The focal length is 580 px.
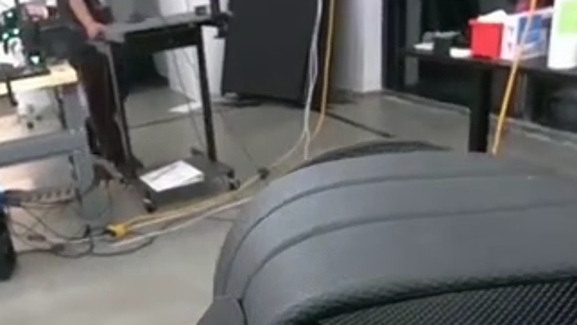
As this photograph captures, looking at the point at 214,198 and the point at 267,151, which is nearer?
the point at 214,198

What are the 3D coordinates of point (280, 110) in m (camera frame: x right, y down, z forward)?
(-0.084, -0.406, 4.776)

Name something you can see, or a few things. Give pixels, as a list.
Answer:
- wide strap (300, 270)

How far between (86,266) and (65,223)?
48.2 cm

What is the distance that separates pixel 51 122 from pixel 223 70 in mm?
2030

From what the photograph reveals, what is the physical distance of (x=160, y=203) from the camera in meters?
3.053

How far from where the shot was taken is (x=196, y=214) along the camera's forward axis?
117.32 inches

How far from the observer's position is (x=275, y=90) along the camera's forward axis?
4.592 m

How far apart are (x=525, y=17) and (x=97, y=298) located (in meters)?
1.885

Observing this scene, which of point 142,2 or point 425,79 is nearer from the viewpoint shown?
point 142,2

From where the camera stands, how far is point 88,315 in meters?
2.128

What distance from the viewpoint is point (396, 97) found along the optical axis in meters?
5.013

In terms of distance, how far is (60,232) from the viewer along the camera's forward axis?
2785 millimetres

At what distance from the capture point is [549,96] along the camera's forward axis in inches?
159.55

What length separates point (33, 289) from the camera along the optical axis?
91.62 inches

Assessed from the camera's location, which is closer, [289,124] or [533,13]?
[533,13]

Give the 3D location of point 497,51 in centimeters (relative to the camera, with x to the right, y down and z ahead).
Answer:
(73.8, -39.2, 231.5)

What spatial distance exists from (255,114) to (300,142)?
890 millimetres
